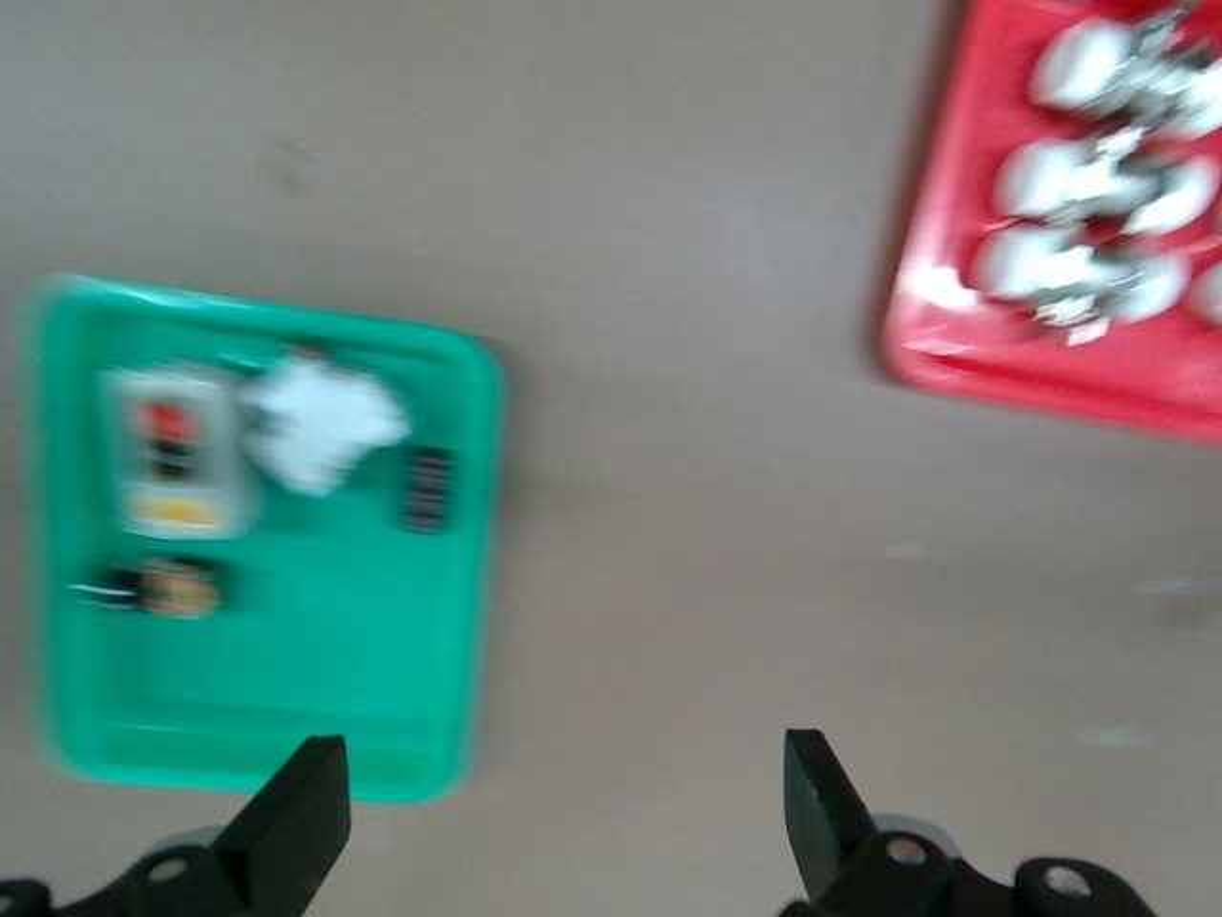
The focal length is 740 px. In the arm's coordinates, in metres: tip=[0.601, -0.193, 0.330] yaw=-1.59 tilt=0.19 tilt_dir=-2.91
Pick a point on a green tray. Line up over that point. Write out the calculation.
Green tray: at (346, 629)
Going straight down, the gripper lands at: (576, 425)
Gap right in the picture ≈ -0.165 m
Gap up in the picture ≈ -0.140 m
Picture right, in the arm's axes = (cos(yaw), sin(yaw)) = (cos(-1.59), sin(-1.59)) = (-0.019, -1.000)
Picture up, in the arm's axes = (-sin(yaw), cos(yaw)) = (1.000, -0.019)
Move = gap right × picture right + gap up × picture up = -0.165 × (-0.019, -1.000) + (-0.140) × (1.000, -0.019) = (-0.137, 0.168) m
New position = tip + move = (0.601, -0.193) + (-0.137, 0.168) = (0.464, -0.025) m
Distance to move = √((-0.137)² + 0.168²) = 0.217 m
Lined up before moving (within 0.02 m)? 0.217 ≥ 0.02, so no
